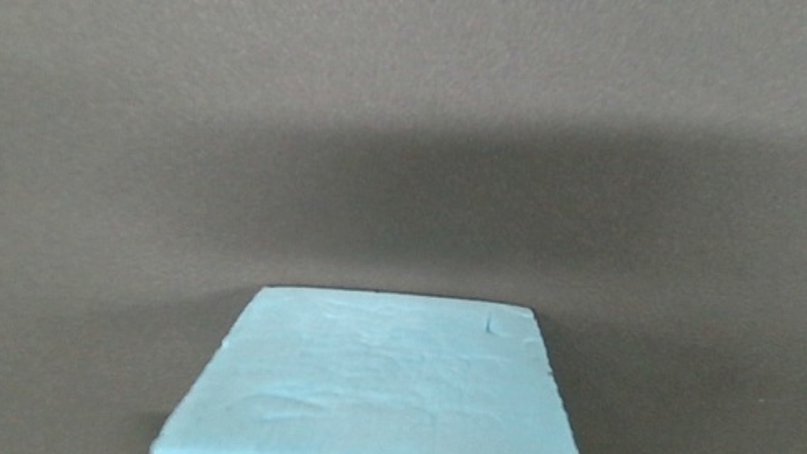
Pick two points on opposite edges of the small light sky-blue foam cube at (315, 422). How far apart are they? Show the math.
Real size ≈ 6.2 cm
Edges: (171, 415), (570, 436)
Apparent size = √((570 - 171)² + (436 - 415)²) = 400 px
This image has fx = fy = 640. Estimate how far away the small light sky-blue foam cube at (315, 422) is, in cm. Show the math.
Distance = focal length × real size / apparent size = 640 × 6.2 / 400 = 9.9 cm
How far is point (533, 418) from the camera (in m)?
0.105
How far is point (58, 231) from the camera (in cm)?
13.8
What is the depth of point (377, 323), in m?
0.129
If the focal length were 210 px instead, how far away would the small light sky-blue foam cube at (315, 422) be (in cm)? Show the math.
Distance = focal length × real size / apparent size = 210 × 6.2 / 400 = 3.3 cm
